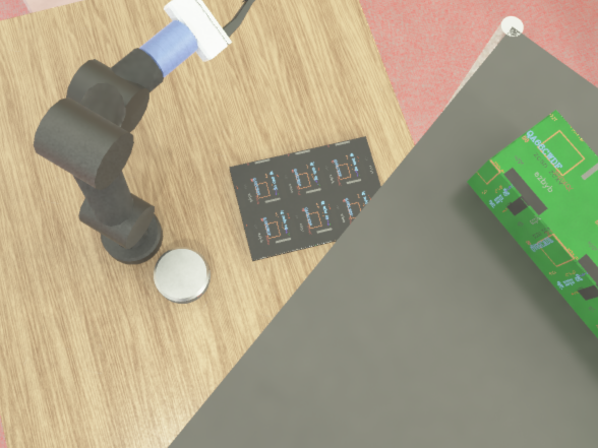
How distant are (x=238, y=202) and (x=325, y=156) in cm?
16.3

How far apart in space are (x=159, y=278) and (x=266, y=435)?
731mm

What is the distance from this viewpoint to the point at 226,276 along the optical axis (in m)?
1.068

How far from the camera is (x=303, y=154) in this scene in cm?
111.6

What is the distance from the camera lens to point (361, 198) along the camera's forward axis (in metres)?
1.104

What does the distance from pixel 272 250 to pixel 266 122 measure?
22.3 centimetres

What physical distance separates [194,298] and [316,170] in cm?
28.7

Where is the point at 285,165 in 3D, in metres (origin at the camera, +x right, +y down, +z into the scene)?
(-0.022, -0.097, 1.110)

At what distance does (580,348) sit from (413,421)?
3.66 inches

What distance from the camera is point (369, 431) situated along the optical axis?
0.325 meters

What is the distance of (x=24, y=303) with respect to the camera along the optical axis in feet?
3.401

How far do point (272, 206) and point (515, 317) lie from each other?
0.766 metres

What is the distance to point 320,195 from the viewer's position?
1.101 meters

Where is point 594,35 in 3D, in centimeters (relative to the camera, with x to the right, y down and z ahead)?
(92.6, -59.3, 214.1)

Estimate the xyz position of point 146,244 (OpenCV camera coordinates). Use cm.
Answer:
(-23.3, 3.1, 103.7)

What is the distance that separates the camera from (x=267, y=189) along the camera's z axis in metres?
1.097

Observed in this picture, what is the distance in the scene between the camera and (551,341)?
1.122 ft

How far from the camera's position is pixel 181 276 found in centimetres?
102.8
